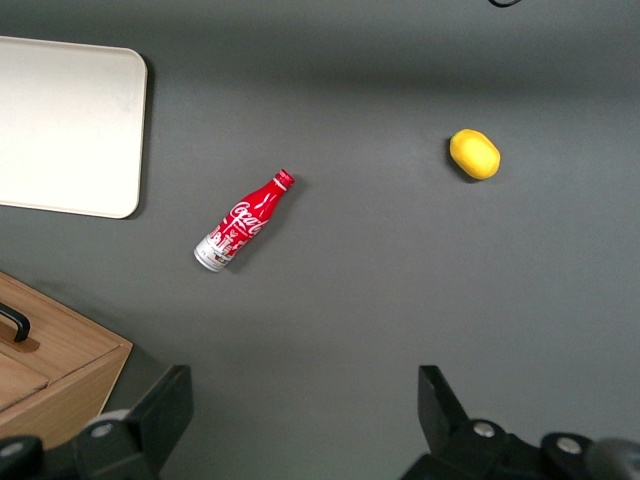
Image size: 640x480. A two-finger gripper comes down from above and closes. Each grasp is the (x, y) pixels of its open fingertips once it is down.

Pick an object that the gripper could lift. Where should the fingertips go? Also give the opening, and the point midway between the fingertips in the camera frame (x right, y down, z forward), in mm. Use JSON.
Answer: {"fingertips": [[232, 203], [263, 235]], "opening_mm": 70, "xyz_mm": [-121, -33, 610]}

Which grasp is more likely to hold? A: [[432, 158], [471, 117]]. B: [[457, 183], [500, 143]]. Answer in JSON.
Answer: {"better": "B", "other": "slips"}

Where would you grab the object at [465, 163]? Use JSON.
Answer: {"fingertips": [[458, 129], [485, 181]]}

